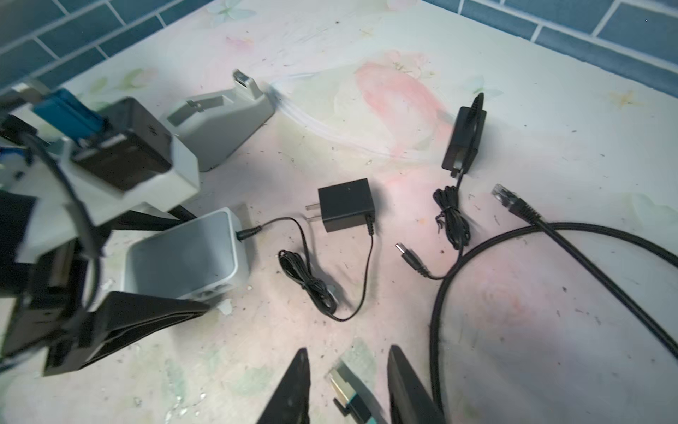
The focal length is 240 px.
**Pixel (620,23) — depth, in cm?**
27.7 cm.

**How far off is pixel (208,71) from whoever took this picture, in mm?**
377 mm.

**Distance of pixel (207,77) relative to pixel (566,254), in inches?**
19.5 in.

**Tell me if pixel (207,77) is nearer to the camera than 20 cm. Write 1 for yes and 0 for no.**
0

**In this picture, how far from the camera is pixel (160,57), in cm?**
41.0 cm.

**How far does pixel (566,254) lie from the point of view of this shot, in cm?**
20.4 cm.

